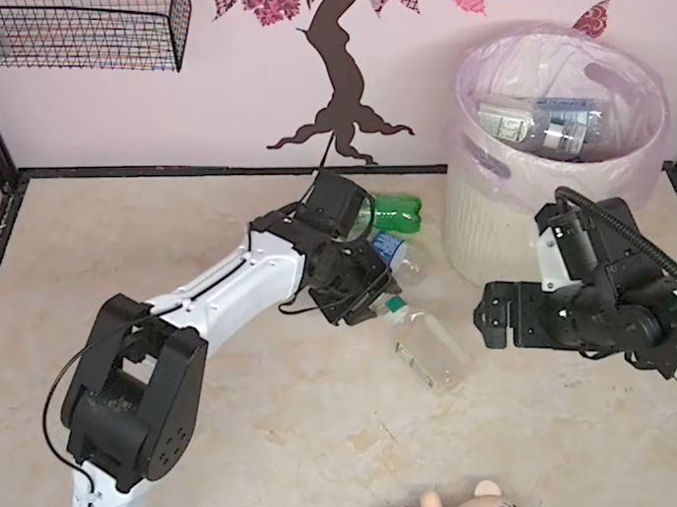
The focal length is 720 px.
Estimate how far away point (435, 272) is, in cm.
108.4
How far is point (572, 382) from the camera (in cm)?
97.5
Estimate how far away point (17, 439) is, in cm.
93.6
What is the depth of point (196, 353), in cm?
54.7
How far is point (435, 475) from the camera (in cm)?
90.0
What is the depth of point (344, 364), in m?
1.00
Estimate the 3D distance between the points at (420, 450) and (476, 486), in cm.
10.3
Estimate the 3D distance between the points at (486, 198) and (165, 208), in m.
0.56
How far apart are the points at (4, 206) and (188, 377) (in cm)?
84.7
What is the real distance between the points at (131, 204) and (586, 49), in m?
0.74
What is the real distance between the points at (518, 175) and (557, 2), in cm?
35.7
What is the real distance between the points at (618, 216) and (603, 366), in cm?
47.3
